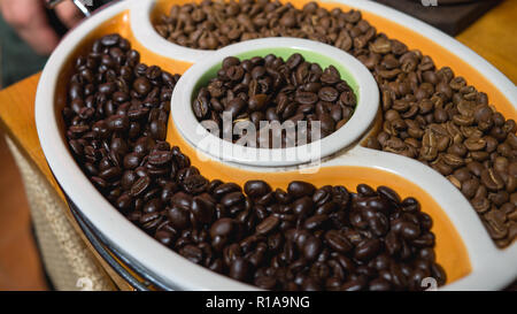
The distance between the lens and the round white bowl seen at (288, 153) is 327 mm.
Measured point to point, the round white bowl seen at (288, 153) and pixel (345, 102) are 50 mm apart.
The distance separating pixel (338, 13) and pixel (261, 263) is roughly 197 mm.
From the camera's viewpoint, the farther of pixel (261, 263) and pixel (338, 13) is pixel (338, 13).
In camera coordinates, pixel (345, 102) has a depth of 355 mm.
The range from the camera to pixel (85, 157) is 349 mm.
